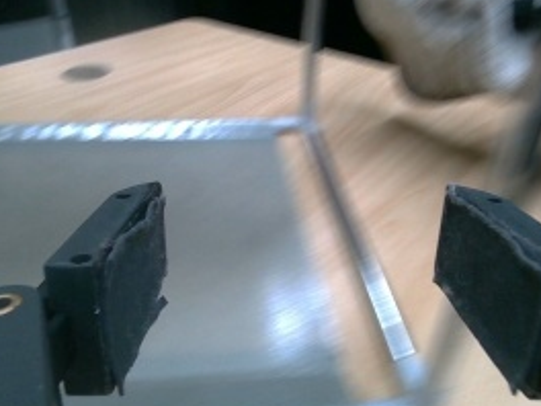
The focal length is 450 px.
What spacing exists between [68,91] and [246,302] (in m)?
0.330

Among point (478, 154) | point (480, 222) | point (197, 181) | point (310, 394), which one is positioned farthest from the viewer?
point (478, 154)

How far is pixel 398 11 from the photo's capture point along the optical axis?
33.9 centimetres

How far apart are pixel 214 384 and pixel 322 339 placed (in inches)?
2.22

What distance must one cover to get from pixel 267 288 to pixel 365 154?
17.1cm

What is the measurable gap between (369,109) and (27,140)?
312 millimetres

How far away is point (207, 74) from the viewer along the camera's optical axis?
497mm

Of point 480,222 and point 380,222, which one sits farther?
point 380,222

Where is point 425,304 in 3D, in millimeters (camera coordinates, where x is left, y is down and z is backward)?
(-82, 54, -240)

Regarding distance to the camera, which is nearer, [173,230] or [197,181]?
[173,230]

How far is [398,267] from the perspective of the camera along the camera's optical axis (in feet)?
0.859

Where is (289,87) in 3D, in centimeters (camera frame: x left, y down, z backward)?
(-2.1, -12.5, -47.7)

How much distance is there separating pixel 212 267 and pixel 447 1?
9.84 inches

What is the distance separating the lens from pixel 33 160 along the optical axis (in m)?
0.334

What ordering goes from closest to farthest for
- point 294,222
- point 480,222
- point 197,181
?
point 480,222 < point 294,222 < point 197,181

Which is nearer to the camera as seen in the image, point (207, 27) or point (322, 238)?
point (322, 238)

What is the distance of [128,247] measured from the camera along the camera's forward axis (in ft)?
0.260

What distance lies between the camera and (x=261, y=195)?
1.026ft

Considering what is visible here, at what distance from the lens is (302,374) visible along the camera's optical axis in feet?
0.669

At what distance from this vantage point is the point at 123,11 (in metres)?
2.155

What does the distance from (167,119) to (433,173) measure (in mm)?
233

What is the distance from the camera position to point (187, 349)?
21.1cm

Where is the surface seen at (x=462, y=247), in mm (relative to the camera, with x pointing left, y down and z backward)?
(-40, 9, -93)
